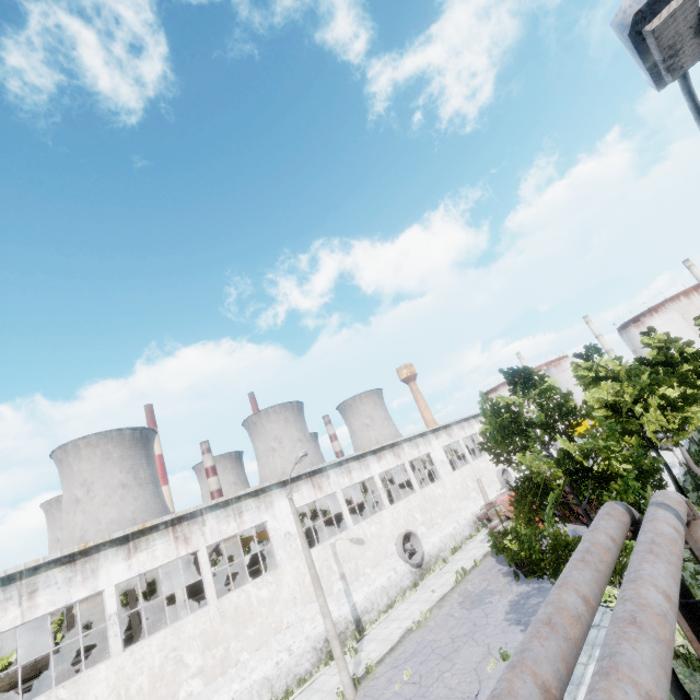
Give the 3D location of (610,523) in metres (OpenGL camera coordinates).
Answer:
(5.35, -3.56, -7.18)

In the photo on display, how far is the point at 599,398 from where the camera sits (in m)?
20.5

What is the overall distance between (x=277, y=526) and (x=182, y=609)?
6178 mm

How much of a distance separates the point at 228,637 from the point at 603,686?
1957cm

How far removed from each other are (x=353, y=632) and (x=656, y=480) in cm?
1932

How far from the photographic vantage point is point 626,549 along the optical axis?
7512mm

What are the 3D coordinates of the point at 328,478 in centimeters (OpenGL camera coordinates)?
(-154, -929, -2531)

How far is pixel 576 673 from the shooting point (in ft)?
37.2

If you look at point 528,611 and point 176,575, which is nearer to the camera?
point 528,611

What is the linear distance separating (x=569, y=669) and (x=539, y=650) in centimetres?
40

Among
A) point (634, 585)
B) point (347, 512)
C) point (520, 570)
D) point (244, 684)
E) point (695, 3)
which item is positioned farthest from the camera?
point (347, 512)

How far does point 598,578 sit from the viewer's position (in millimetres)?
5688

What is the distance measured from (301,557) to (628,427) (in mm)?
21171

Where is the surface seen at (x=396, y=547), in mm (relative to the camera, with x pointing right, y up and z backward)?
(3420, -14525, -25750)

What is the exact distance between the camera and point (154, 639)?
51.2 ft

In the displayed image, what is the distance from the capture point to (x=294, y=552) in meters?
21.2

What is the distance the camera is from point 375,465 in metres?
28.7

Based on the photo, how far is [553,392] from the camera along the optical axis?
10.2 m

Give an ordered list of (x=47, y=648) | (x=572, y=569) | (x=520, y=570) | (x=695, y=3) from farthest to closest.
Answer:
(x=47, y=648) → (x=520, y=570) → (x=572, y=569) → (x=695, y=3)

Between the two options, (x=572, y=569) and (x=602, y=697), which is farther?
(x=572, y=569)

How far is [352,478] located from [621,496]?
19.3 m

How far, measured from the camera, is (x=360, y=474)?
89.5 ft
